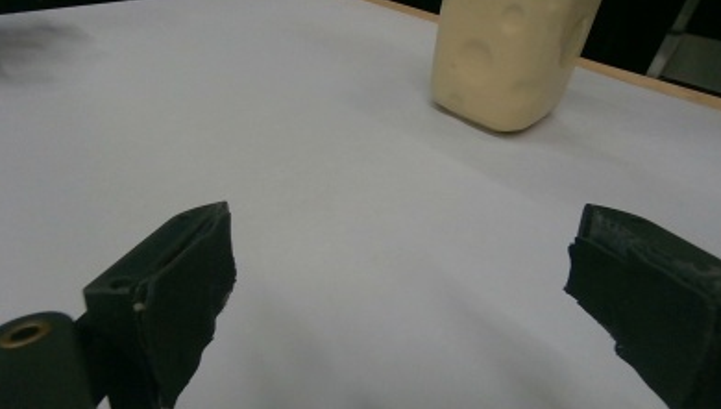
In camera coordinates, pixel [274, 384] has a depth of 144 mm.
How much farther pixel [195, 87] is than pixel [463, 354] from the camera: 166 mm.
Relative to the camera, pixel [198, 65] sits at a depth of 357 mm.
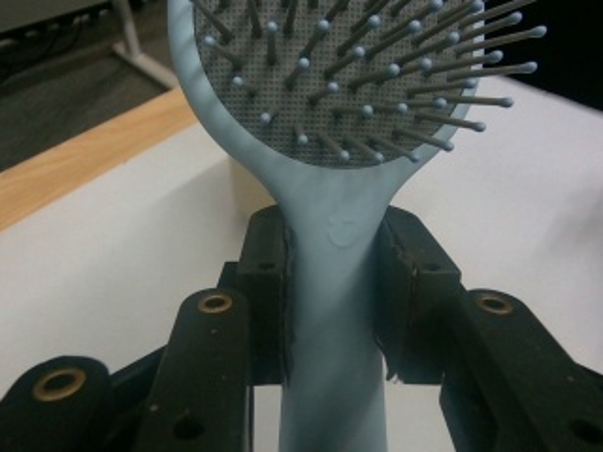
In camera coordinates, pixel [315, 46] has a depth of 80 mm.
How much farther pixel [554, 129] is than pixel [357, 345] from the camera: 345 mm.
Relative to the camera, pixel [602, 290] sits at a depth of 306 mm.
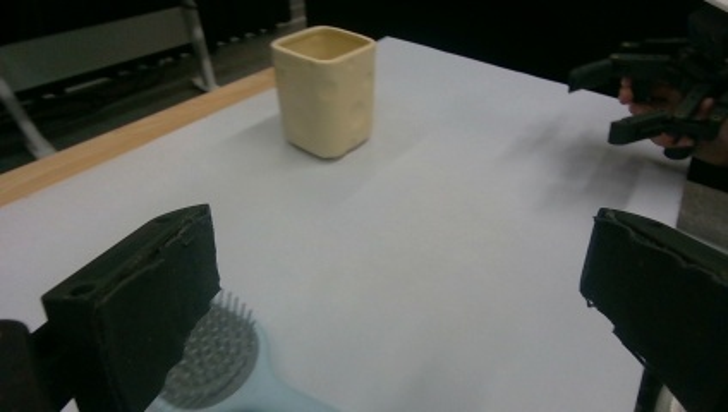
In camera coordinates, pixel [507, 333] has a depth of 262 mm.
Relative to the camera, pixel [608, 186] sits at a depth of 386 mm.
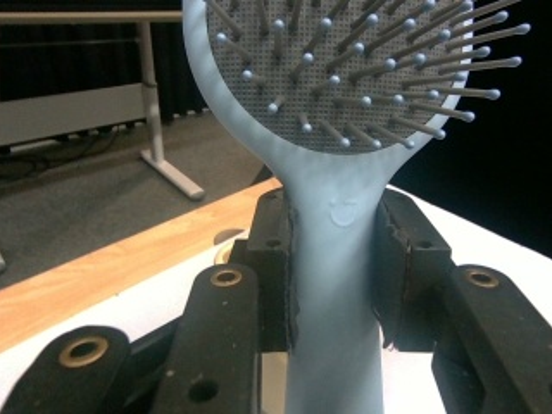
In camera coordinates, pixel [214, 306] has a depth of 64 mm.
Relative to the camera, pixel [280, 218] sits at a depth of 88 mm.
